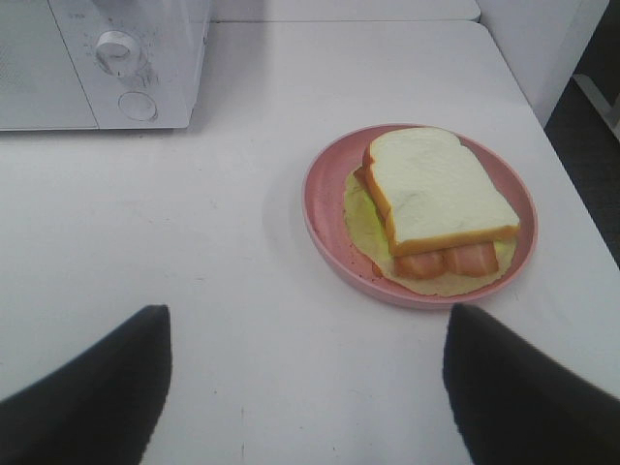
Quick one: fingertip distance to the plate at column 324, row 207? Measure in inches.
13.2

How far left or right should I steer the arm to line up with the sandwich at column 436, row 200? Measure in inches. Use signs: + is left.
-4.4

Along the tool's pointing axis, how far past the tip is the sandwich at column 436, row 200? Measure in inches.
11.1

